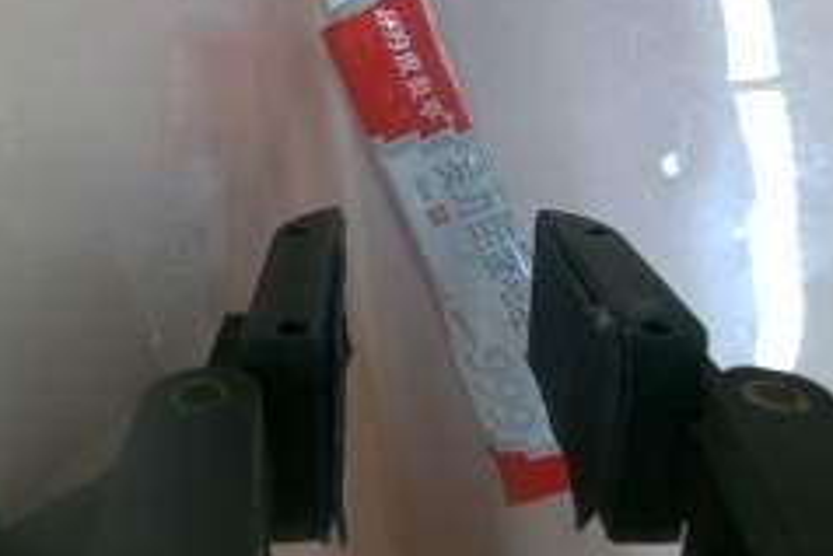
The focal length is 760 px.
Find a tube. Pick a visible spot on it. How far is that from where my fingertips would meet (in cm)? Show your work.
Where the fingertips would meet: at (432, 285), depth ≈ 11.2 cm
Tube: at (383, 43), depth ≈ 14.7 cm
Forward = object depth − fingertip depth = 14.7 − 11.2 = 3.5 cm
Right of the fingertips ≈ -0.7 cm
Down from the fingertips ≈ -4.4 cm
Distance = √(forward² + right² + down²) = √(3.5² + (-0.7)² + (-4.4)²) = 5.7 cm
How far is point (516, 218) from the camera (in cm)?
16.4
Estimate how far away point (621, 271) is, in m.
0.088
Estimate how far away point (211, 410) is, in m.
0.068
